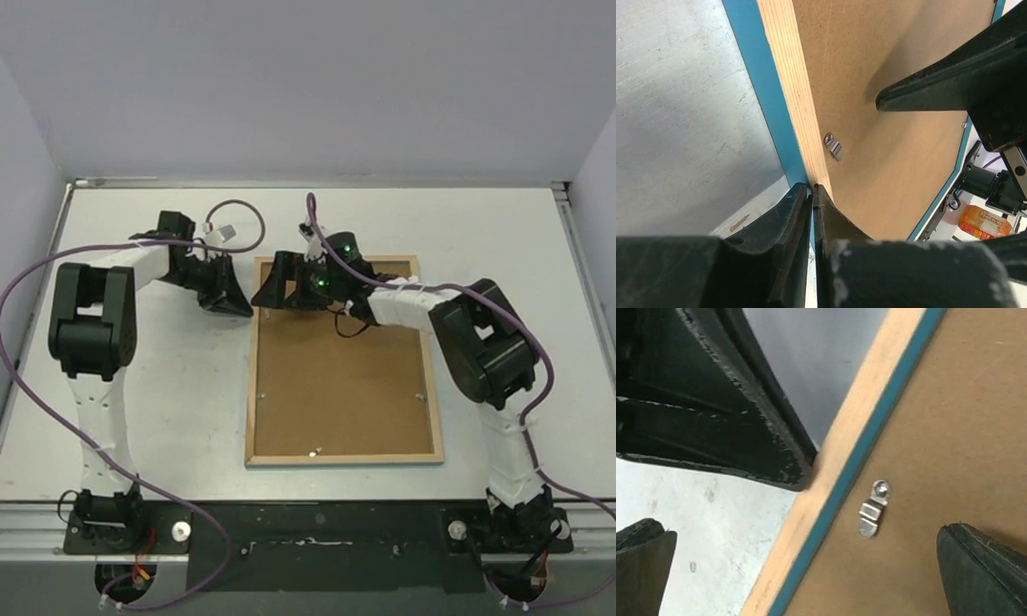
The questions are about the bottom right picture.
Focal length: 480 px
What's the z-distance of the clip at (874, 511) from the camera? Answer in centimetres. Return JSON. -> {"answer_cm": 18.2}
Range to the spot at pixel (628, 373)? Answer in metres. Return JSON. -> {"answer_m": 0.168}
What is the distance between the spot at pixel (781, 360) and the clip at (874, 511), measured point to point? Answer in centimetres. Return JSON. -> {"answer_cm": 9.7}
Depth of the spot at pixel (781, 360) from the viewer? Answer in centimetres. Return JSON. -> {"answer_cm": 23.7}
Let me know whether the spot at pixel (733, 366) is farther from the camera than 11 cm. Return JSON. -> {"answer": true}
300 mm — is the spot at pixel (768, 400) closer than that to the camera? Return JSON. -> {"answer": true}
